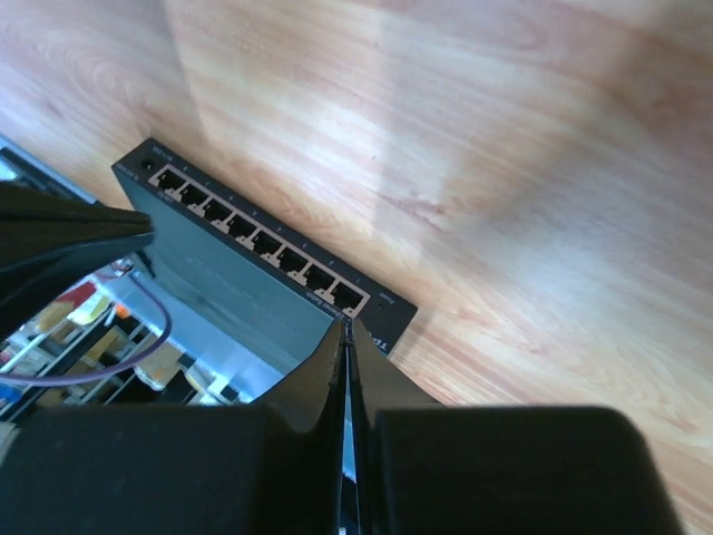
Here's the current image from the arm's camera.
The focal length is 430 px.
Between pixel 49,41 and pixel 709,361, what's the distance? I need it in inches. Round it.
Just about 11 inches.

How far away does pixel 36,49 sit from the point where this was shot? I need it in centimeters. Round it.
Its depth is about 22 centimeters.

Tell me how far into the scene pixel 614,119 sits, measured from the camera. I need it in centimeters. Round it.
Estimated at 8 centimeters.

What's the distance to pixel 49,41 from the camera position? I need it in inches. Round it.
Close to 8 inches.

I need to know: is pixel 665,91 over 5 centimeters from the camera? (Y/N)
Y

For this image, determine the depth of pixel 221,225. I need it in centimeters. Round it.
About 20 centimeters.

